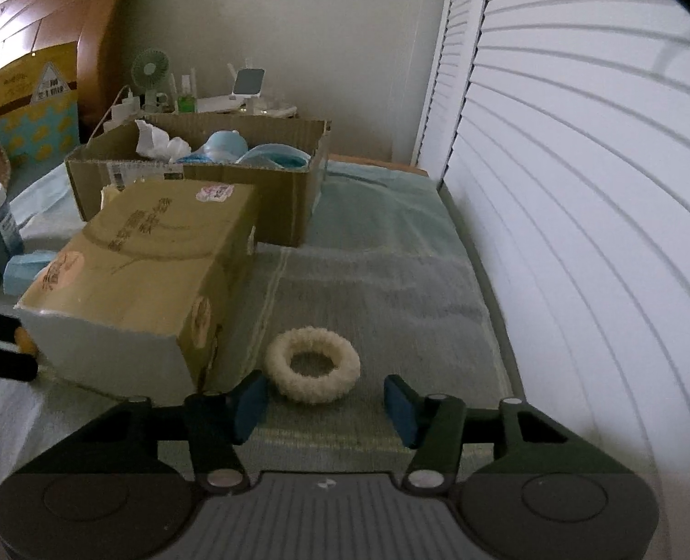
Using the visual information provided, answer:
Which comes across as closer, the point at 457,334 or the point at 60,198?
the point at 457,334

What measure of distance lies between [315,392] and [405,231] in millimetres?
179

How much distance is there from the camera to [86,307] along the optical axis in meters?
0.108

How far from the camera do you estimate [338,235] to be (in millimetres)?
271

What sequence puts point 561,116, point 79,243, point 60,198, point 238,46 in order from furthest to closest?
1. point 238,46
2. point 60,198
3. point 561,116
4. point 79,243

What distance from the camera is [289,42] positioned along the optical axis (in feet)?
2.434

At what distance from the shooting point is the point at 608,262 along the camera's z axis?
13.2cm

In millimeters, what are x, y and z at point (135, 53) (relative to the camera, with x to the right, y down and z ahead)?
(-614, -704, 711)

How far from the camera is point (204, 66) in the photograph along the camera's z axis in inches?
30.28

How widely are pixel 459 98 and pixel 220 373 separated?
42.8 centimetres

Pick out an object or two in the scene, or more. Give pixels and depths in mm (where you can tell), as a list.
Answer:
- blanket (384, 280): 231 mm
- gold box (145, 267): 130 mm
- white ring (313, 363)

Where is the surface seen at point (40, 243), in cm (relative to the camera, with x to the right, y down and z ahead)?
(-28.6, -4.1, 22.5)

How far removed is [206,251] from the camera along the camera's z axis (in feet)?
0.478

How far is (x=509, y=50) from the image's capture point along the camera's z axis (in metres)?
0.249

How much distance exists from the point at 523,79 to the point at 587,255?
7.01 inches

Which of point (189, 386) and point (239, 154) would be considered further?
point (239, 154)

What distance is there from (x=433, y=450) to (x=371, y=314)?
0.141 metres

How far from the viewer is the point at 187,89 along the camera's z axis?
2.138 ft
